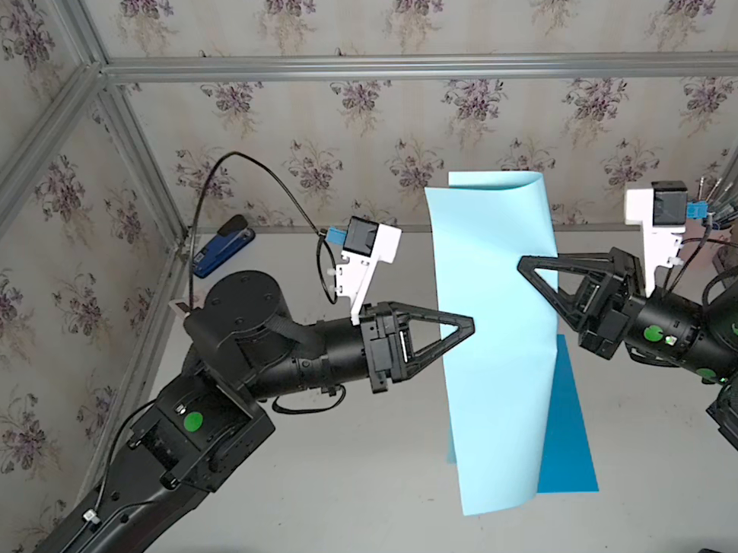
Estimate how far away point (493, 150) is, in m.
1.13
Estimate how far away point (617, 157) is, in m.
1.15
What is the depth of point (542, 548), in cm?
81.2
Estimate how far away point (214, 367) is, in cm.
43.7
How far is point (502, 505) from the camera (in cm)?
48.3
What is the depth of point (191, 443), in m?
0.42
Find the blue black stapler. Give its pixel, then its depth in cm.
(235, 235), 116.9 cm
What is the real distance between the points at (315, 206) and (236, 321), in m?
0.85
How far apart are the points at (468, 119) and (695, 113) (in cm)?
44.0
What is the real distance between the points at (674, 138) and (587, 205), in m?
0.22
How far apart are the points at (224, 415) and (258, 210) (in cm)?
86.5
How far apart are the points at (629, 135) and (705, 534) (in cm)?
72.8
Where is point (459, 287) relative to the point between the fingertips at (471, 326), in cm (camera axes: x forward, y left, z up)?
-0.7, 1.1, 3.6
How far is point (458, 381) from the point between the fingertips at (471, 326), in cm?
5.1
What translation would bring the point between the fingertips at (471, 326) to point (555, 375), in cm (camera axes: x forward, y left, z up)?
1.1, -7.9, -4.6
